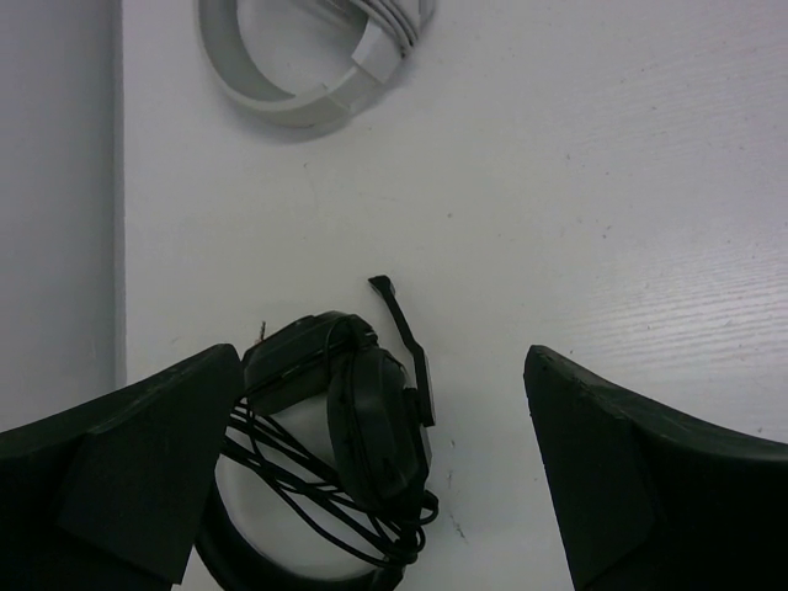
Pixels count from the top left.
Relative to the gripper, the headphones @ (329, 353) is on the left.
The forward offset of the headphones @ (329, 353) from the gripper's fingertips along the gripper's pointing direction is 6.7 centimeters.
